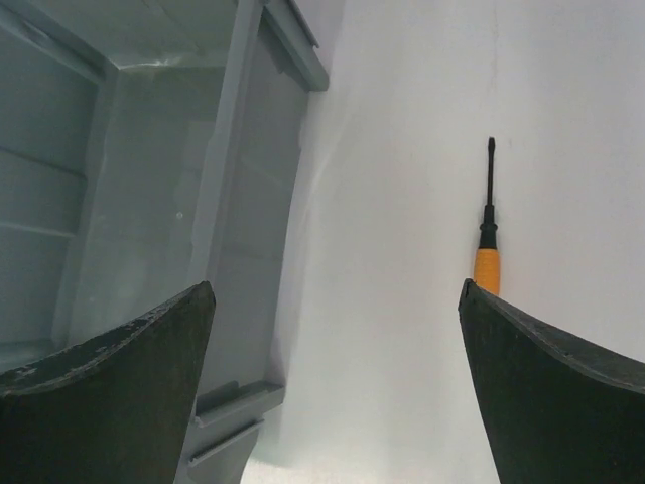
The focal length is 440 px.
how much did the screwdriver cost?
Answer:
can't tell from the photo
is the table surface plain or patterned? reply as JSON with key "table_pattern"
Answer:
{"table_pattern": "plain"}
Is pixel x=265, y=22 further away from the camera than pixel x=167, y=139? Reply YES or NO.
Answer:
NO.
Need depth of pixel x=251, y=148 from the camera. Report lengths in centimetres.
Answer:
I'd estimate 33.4 centimetres.
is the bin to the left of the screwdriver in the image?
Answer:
yes, it's on the left
Are the camera and pixel x=343, y=314 separated by more than 63 centimetres? Reply YES or NO.
Answer:
NO.
